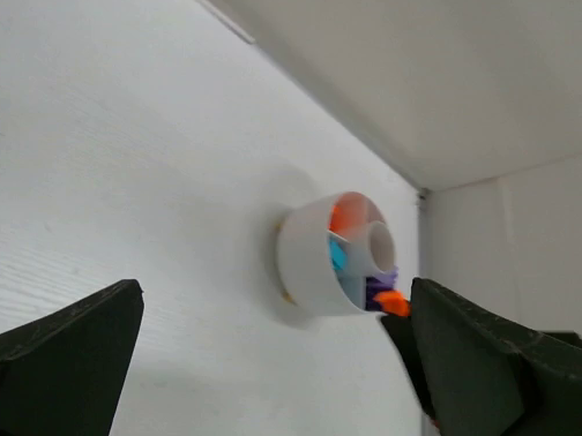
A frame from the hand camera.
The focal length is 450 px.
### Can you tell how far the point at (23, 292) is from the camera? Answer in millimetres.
337

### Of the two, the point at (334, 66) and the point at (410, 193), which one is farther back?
point at (410, 193)

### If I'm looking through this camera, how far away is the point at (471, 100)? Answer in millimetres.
722

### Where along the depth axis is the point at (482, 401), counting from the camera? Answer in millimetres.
93

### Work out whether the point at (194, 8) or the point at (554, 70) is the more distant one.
point at (554, 70)

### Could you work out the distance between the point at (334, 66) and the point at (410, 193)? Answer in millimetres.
324

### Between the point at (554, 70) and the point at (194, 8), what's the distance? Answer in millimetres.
503

